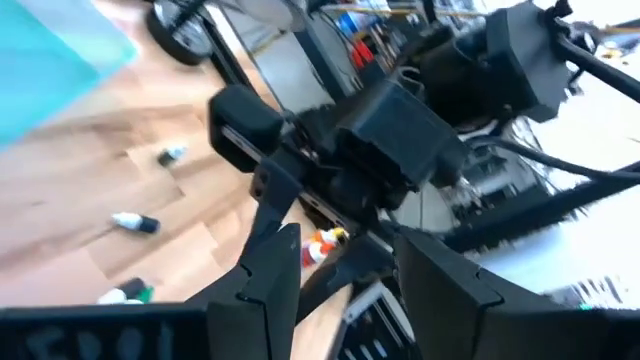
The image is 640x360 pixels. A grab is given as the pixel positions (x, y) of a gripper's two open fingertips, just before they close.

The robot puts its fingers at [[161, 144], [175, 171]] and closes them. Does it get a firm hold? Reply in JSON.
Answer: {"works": true}

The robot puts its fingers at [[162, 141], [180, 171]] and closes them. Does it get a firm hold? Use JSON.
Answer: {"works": true}

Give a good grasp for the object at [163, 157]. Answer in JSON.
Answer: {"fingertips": [[165, 145], [179, 166]]}

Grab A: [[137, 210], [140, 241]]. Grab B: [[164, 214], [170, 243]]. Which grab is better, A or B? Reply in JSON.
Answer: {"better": "A", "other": "misses"}

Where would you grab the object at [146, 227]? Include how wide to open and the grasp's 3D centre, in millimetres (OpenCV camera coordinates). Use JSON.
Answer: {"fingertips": [[134, 240], [136, 210]], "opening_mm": 40, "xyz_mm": [-223, 49, 383]}

